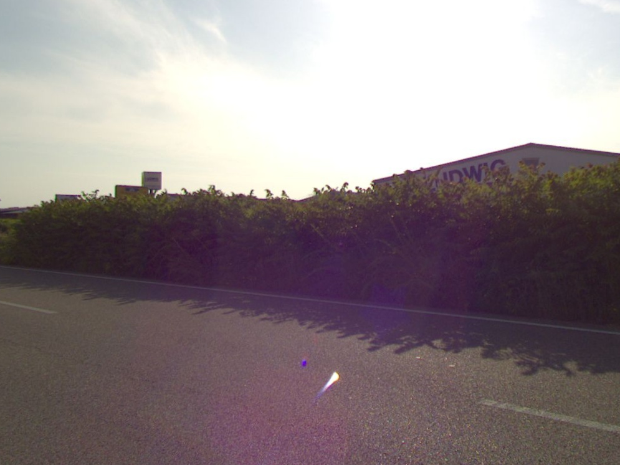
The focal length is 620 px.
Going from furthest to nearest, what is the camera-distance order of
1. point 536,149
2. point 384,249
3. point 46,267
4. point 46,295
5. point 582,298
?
point 536,149, point 46,267, point 46,295, point 384,249, point 582,298

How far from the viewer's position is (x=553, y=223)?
30.3 feet

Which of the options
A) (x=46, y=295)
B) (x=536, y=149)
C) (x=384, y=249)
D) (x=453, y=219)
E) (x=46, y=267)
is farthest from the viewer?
(x=536, y=149)

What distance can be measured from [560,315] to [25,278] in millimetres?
14780

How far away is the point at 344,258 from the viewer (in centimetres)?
1249

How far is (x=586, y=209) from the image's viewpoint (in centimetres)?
917

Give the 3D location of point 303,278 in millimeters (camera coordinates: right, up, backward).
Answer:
(-120, -819, -11474)

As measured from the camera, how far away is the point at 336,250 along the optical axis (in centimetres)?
1201

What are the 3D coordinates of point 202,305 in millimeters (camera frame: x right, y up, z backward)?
(-1875, -1246, -11081)

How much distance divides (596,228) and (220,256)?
8860 millimetres

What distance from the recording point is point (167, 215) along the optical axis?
1697cm

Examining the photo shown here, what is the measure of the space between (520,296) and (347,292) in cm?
326

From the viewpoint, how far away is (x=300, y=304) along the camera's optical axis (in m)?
10.9

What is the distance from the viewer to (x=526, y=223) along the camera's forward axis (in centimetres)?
953

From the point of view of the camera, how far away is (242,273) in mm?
14168

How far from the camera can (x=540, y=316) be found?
8.82 metres

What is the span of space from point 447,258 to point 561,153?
145 feet

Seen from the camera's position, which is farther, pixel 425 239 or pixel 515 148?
pixel 515 148

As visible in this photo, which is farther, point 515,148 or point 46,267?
point 515,148

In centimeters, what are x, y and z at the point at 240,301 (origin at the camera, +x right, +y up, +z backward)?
(-126, -122, -1150)

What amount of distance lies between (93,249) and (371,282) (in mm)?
10702

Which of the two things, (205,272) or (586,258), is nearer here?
(586,258)

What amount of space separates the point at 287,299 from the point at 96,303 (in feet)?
11.6
